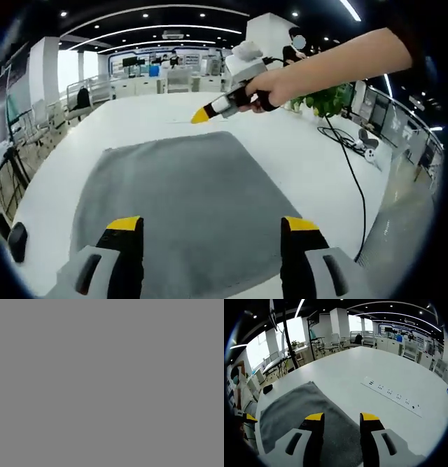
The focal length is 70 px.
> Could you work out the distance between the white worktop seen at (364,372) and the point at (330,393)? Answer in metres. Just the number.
0.194
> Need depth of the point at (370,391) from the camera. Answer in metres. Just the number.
0.244
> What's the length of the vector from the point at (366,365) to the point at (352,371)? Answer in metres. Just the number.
0.108
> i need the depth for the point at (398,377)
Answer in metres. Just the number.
0.282
